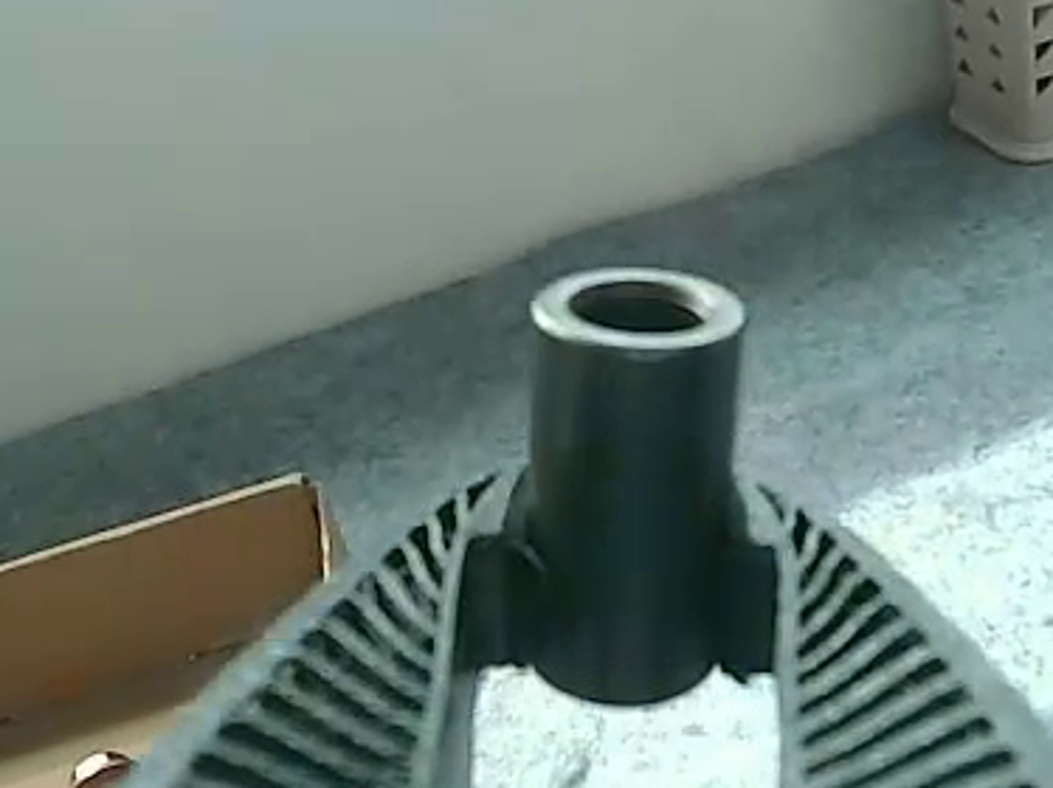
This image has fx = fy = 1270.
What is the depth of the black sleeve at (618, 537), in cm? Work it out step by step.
True size: about 3.7 cm
Endpoints: (618, 268), (618, 704)
Apparent size = 704 - 268 = 436 px
Distance = focal length * true size / apparent size = 1270 * 3.7 / 436 = 10.8 cm
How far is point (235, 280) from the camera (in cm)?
50.5
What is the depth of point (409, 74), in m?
0.497
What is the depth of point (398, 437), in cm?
45.4
